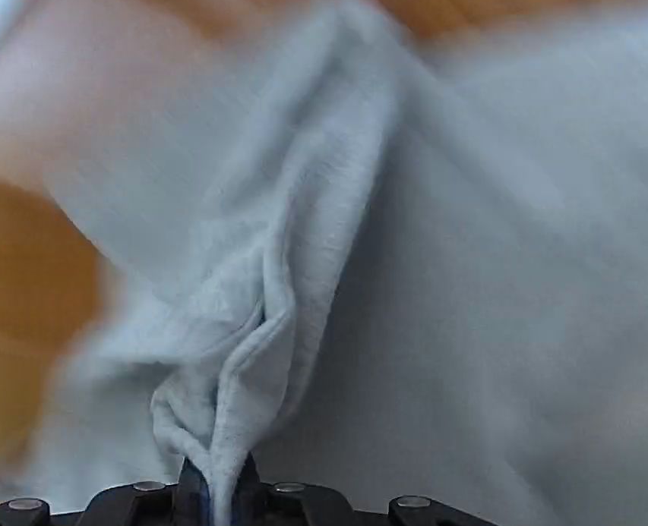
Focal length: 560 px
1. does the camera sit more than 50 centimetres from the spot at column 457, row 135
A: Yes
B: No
B
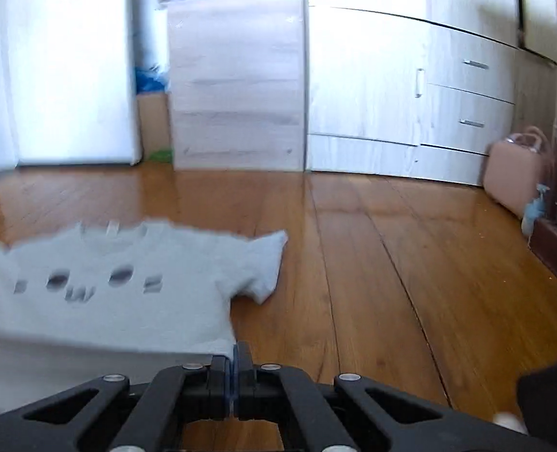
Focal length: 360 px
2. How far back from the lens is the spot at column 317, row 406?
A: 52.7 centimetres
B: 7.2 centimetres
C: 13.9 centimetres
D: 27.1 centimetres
B
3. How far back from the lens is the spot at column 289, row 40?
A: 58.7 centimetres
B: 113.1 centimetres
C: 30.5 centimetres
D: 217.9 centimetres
B
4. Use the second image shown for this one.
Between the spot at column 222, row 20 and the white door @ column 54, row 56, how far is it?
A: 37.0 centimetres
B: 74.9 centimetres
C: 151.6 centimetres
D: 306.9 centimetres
B
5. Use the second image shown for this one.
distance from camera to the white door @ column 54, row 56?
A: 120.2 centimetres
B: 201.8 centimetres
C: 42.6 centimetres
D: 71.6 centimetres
A
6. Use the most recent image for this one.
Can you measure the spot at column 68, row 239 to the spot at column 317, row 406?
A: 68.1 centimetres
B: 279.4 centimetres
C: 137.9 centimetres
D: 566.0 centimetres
A
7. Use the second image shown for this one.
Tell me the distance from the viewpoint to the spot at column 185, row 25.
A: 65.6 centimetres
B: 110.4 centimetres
B
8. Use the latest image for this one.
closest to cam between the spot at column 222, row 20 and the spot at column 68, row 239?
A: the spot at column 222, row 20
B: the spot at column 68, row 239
B
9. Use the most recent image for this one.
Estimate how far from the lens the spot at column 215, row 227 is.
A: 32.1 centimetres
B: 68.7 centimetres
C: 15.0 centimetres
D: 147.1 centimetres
B
